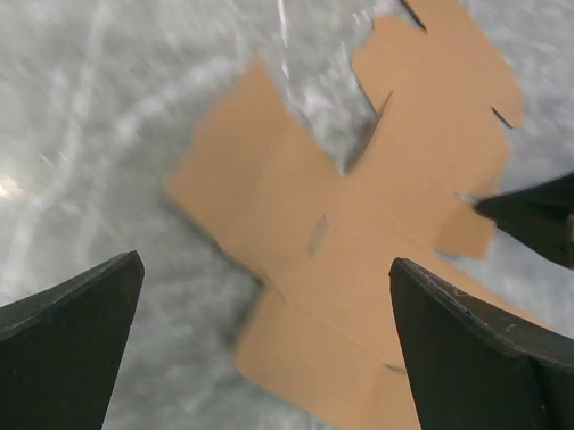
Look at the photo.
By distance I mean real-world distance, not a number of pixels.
how far the spot at <188, 209> from the spot at <380, 331>
Answer in a sentence.
A straight line from the spot at <188, 209> to the spot at <380, 331> would be 17.4cm long.
What depth does the camera see the spot at <51, 149> at? Answer in a sentence.
The range from the camera to the spot at <51, 149> is 24.0cm.
Which object, the spot at <380, 331> or the spot at <62, 57>, has more distance to the camera? Answer in a sentence.
Depth comparison of the spot at <380, 331> and the spot at <62, 57>: the farther is the spot at <380, 331>.
distance the spot at <62, 57> and the spot at <51, 149>
Answer in a sentence.
A straight line from the spot at <62, 57> to the spot at <51, 149> would be 5.3cm long.
Distance from the spot at <149, 8> to the spot at <363, 396>? Answer in a sentence.
Measured point to point, the spot at <363, 396> and the spot at <149, 8> are 30.3cm apart.
What's the z-distance of the spot at <363, 396> from the camera? Answer in a sentence.
The camera sees the spot at <363, 396> at a depth of 32.9cm.
